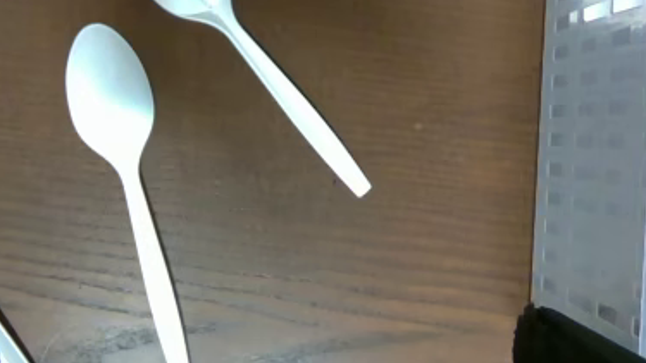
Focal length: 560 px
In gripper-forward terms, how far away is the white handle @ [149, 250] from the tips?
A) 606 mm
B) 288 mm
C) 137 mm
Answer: C)
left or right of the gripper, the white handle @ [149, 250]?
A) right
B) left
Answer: B)
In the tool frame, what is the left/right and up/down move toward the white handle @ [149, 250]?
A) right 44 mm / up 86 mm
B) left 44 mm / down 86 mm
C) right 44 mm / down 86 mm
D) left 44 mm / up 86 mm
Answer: B)
